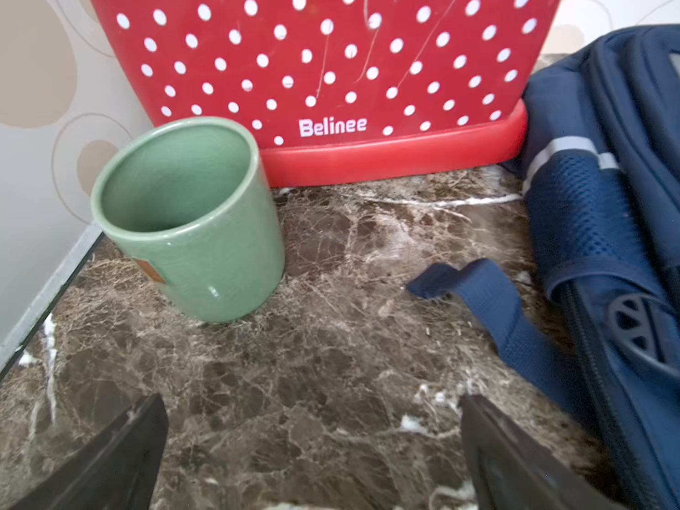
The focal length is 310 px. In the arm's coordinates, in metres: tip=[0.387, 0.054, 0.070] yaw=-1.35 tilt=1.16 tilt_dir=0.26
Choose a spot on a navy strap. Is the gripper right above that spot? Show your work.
Navy strap: at (486, 303)
Where the gripper would land: (323, 440)
Error right in the image: about 0.084 m
Error up in the image: about 0.050 m
Image right, in the arm's axes = (cos(yaw), sin(yaw)) = (cos(-1.35), sin(-1.35)) = (0.219, -0.976)
Image up, in the arm's axes = (-sin(yaw), cos(yaw)) = (0.976, 0.219)
Move = error right * image right + error up * image up = 0.084 * (0.219, -0.976) + 0.050 * (0.976, 0.219) = (0.067, -0.071) m
Goal = tip + move = (0.387, 0.054) + (0.067, -0.071) = (0.454, -0.017) m
Length of the move = sqrt(0.067^2 + (-0.071)^2) = 0.098 m
Lined up (within 0.02 m)? 0.098 >= 0.02, so no
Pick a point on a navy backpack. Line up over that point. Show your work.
Navy backpack: at (643, 228)
Where the gripper would land: (323, 440)
Error right in the image: about 0.166 m
Error up in the image: about 0.079 m
Image right, in the arm's axes = (cos(yaw), sin(yaw)) = (cos(-1.35), sin(-1.35)) = (0.219, -0.976)
Image up, in the arm's axes = (-sin(yaw), cos(yaw)) = (0.976, 0.219)
Move = error right * image right + error up * image up = 0.166 * (0.219, -0.976) + 0.079 * (0.976, 0.219) = (0.113, -0.145) m
Goal = tip + move = (0.387, 0.054) + (0.113, -0.145) = (0.500, -0.091) m
Length of the move = sqrt(0.113^2 + (-0.145)^2) = 0.184 m
Already lined up (within 0.02 m)? 0.184 >= 0.02, so no
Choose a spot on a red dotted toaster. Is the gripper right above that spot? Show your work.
Red dotted toaster: at (326, 58)
Where the gripper would land: (323, 440)
Error right in the image: about 0.012 m
Error up in the image: about 0.153 m
Image right, in the arm's axes = (cos(yaw), sin(yaw)) = (cos(-1.35), sin(-1.35)) = (0.219, -0.976)
Image up, in the arm's axes = (-sin(yaw), cos(yaw)) = (0.976, 0.219)
Move = error right * image right + error up * image up = 0.012 * (0.219, -0.976) + 0.153 * (0.976, 0.219) = (0.152, 0.022) m
Goal = tip + move = (0.387, 0.054) + (0.152, 0.022) = (0.539, 0.076) m
Length of the move = sqrt(0.152^2 + 0.022^2) = 0.154 m
Lined up (within 0.02 m)? 0.154 >= 0.02, so no
